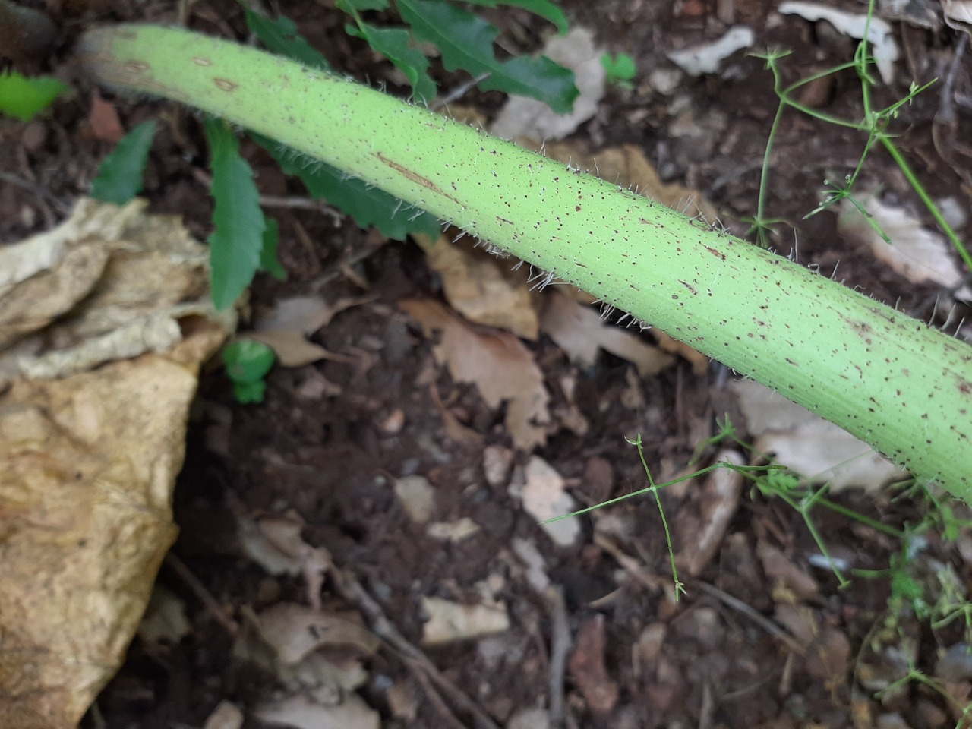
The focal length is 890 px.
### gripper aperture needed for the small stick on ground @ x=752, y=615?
0.1 inches.

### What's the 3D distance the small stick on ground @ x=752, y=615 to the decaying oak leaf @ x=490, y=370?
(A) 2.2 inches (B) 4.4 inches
(B) 4.4 inches

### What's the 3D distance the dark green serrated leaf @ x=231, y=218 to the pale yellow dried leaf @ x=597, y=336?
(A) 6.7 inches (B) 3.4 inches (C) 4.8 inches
(C) 4.8 inches

